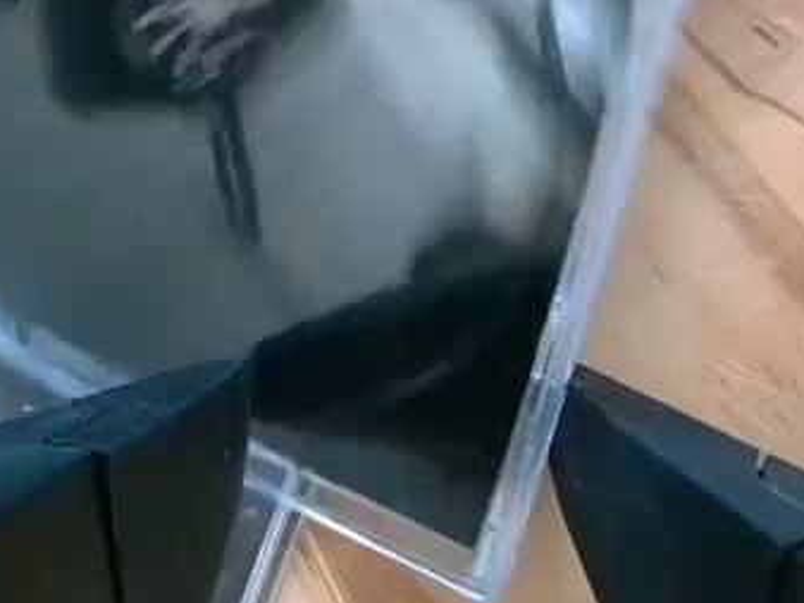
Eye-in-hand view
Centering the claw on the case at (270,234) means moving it 0.8 inches left and 0.6 inches up.
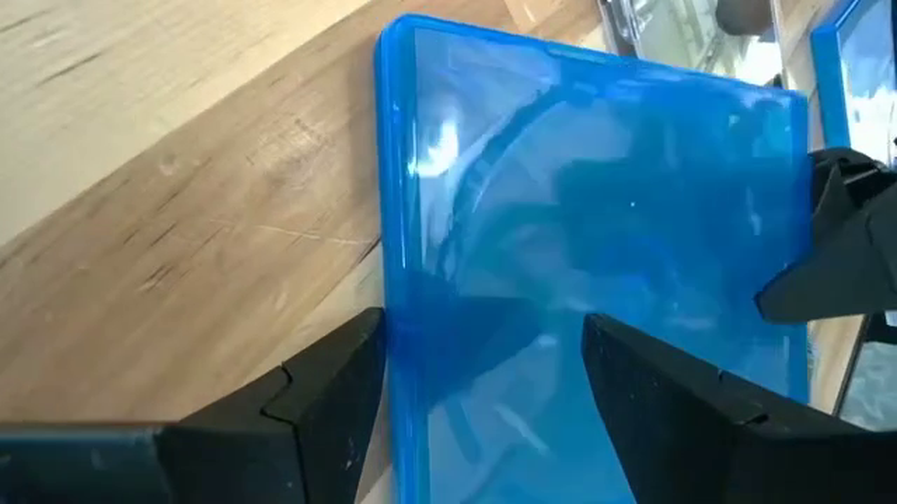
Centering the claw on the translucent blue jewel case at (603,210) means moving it 1.4 inches right and 0.8 inches up.
